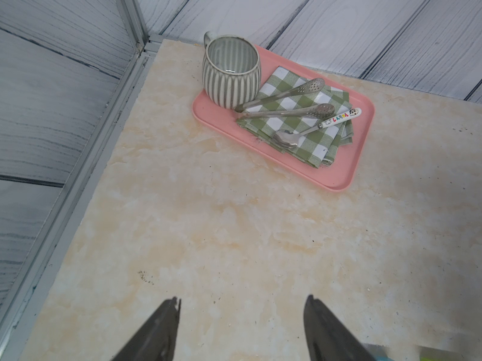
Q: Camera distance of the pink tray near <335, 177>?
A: approximately 34.3 cm
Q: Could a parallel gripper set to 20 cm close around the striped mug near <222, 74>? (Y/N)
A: Y
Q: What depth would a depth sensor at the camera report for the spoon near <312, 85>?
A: approximately 37.8 cm
